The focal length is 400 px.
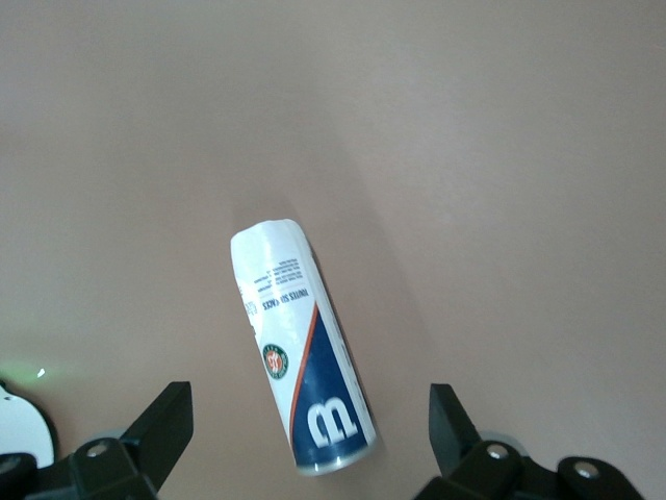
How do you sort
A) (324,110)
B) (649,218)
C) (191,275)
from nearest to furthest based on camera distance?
(649,218) → (324,110) → (191,275)

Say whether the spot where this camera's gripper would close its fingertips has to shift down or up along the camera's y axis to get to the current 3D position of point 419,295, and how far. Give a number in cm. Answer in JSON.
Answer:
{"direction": "up", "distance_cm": 2.5}

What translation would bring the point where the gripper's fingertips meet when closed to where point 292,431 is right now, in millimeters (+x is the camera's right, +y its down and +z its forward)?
(-25, 83, 166)

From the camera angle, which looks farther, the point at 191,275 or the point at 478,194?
the point at 191,275

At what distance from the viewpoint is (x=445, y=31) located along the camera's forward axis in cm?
38.0

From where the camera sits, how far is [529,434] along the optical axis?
33.8cm

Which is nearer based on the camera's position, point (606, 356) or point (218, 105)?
point (606, 356)

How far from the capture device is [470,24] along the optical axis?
0.374 metres

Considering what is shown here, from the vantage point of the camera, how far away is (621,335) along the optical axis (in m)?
0.324

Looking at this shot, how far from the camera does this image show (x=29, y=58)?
0.520m

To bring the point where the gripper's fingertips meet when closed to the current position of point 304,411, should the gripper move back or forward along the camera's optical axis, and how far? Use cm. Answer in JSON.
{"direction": "forward", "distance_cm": 16.1}

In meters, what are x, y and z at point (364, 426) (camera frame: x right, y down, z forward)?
(0.024, 0.144, 0.336)

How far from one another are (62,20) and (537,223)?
609 millimetres

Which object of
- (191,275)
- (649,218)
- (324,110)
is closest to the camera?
(649,218)

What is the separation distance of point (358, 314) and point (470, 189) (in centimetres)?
15.4

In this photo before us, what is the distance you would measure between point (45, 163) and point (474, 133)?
50.9 cm

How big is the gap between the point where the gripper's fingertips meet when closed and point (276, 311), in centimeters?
17.1

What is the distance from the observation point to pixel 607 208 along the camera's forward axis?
0.333m

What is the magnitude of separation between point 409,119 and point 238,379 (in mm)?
309

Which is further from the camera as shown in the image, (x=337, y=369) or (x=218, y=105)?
(x=218, y=105)

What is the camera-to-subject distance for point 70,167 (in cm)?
49.0

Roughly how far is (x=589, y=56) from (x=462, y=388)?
1.009ft

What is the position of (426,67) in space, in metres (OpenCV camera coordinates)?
(0.086, -0.178, 0.383)

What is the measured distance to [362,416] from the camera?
1.108 ft

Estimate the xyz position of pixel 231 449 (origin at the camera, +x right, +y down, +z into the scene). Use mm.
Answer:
(-107, 198, 408)

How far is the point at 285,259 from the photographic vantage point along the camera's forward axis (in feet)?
1.109

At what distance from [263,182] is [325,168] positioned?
6.7cm
